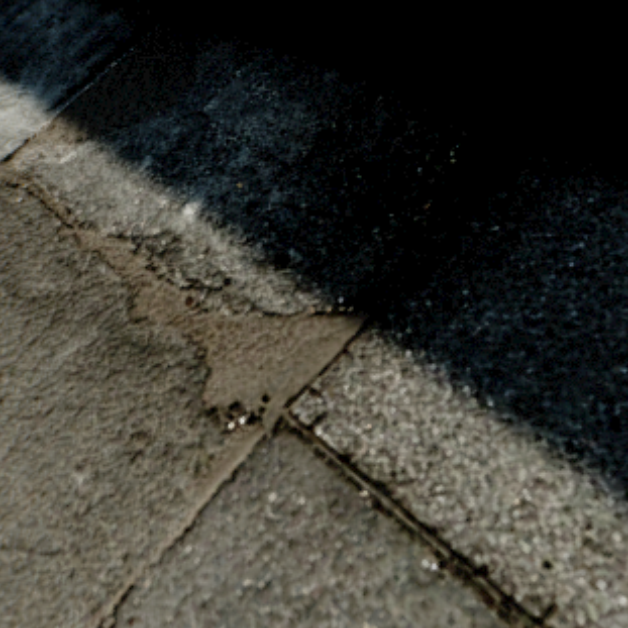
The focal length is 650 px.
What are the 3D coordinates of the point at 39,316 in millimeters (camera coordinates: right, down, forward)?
(-973, 17, 2367)

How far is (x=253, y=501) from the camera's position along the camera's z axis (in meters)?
1.70

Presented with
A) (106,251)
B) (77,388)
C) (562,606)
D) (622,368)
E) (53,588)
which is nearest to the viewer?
(562,606)

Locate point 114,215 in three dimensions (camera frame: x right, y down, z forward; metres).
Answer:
(-0.75, -0.37, 2.53)

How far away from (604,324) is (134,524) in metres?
1.38

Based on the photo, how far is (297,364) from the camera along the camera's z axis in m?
1.89

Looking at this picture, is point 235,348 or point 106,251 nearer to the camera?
point 235,348

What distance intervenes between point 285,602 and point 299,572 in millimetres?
76

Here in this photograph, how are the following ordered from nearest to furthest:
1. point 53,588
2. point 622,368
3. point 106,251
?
point 622,368 → point 53,588 → point 106,251

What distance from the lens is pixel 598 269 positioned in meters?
1.73

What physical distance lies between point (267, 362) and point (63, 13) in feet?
8.69

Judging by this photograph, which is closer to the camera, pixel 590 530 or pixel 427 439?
pixel 590 530

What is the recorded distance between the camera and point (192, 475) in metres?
1.81

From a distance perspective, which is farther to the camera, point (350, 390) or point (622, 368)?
point (350, 390)

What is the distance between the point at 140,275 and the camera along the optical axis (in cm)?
231

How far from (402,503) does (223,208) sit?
1271 millimetres

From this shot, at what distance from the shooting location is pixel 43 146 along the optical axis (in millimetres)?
2947

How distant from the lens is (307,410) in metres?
1.80

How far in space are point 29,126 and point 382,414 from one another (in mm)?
2302

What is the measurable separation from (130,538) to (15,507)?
43cm

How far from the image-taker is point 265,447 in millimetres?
1781

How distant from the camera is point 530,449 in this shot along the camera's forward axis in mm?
1534

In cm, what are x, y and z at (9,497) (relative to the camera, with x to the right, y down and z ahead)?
(-91, 56, 198)
